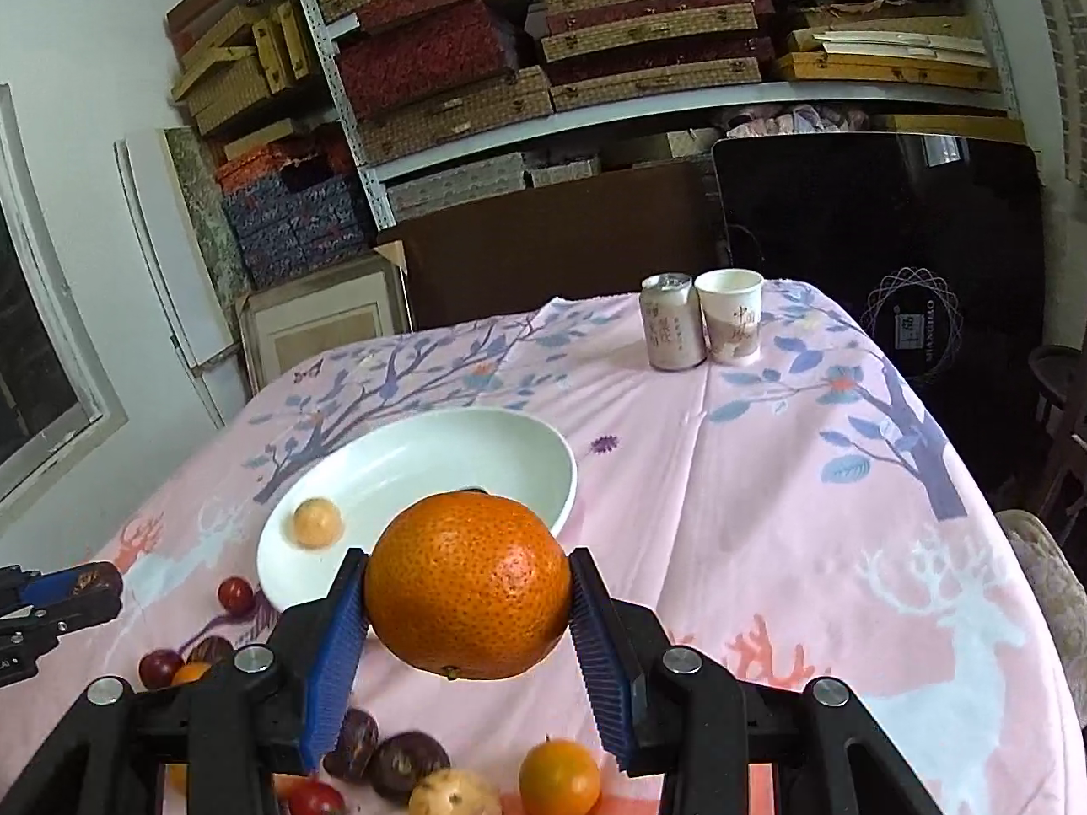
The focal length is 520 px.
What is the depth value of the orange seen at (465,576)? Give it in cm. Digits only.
9.5

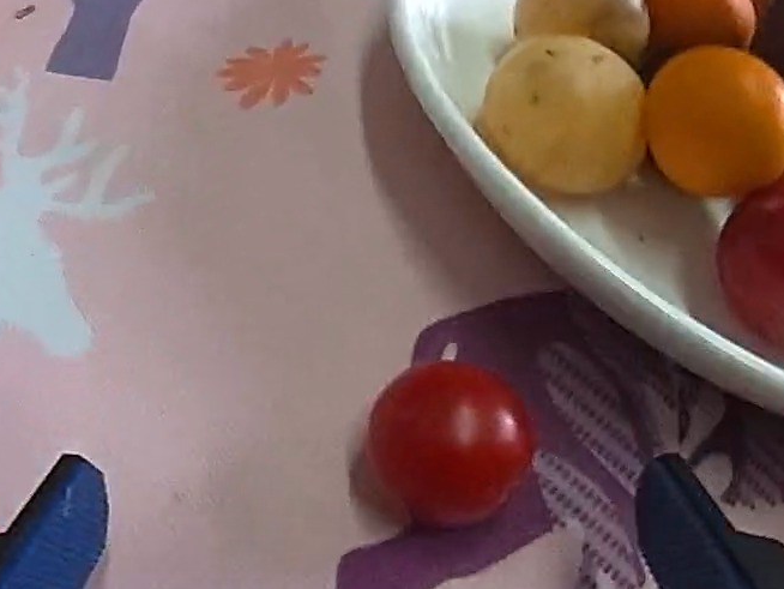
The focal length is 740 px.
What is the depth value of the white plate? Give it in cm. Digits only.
17.6

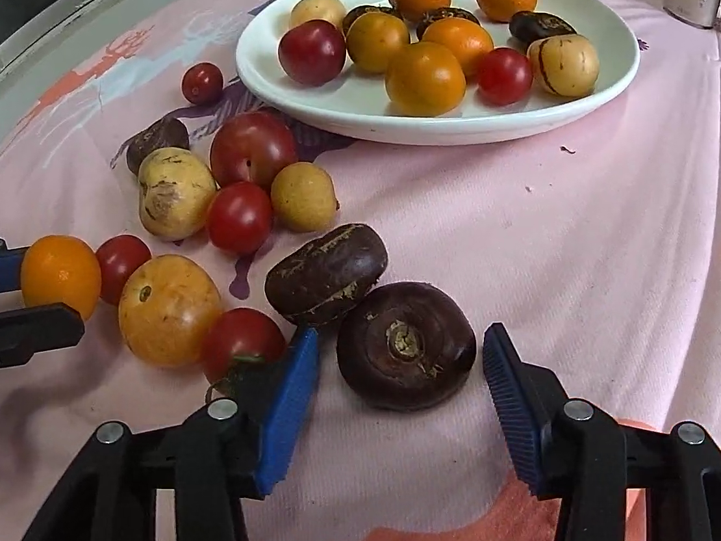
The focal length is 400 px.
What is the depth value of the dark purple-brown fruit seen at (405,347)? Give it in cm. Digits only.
11.2

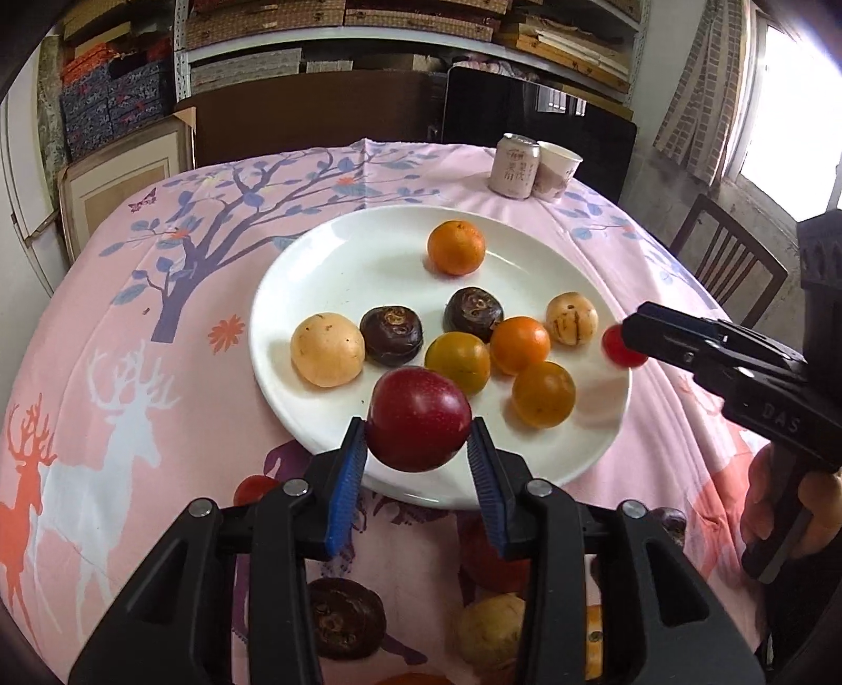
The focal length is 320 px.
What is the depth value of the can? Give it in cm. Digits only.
37.2

